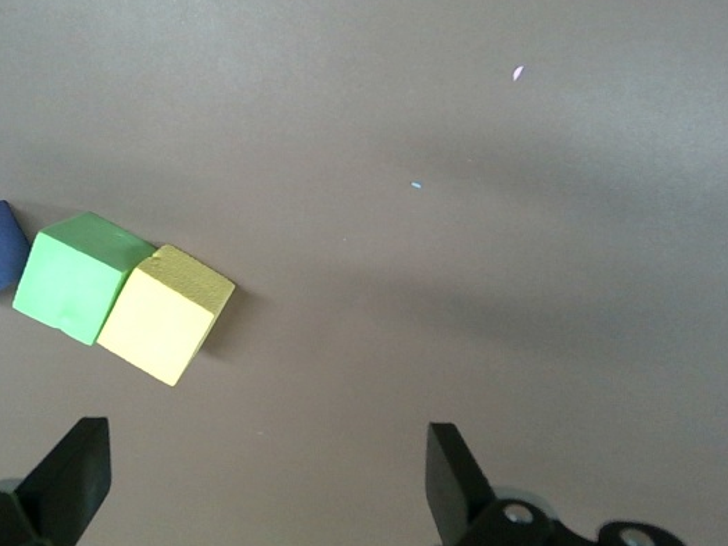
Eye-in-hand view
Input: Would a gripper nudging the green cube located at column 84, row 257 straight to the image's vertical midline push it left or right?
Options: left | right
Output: right
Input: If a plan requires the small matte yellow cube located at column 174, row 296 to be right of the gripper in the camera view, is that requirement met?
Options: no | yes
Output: no
